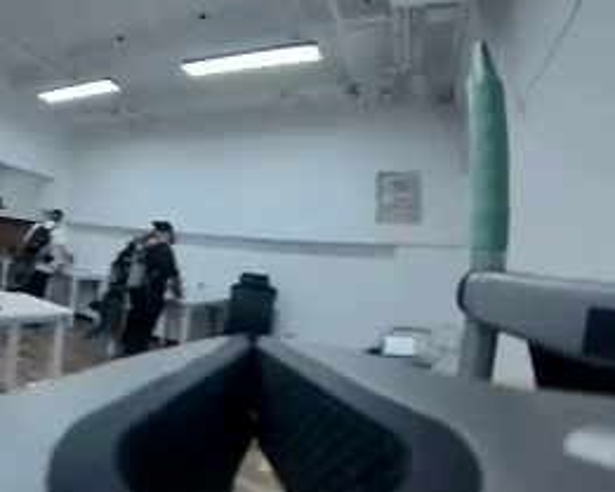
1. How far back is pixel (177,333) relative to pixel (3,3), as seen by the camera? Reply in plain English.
Close to 212 centimeters.
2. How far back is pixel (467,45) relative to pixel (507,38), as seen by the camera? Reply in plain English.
Close to 69 centimeters.
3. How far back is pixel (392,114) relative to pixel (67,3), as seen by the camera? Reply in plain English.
Close to 134 centimeters.
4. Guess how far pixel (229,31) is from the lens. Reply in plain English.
Estimated at 295 centimeters.
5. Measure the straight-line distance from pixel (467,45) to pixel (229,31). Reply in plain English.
Somewhere around 218 centimeters.
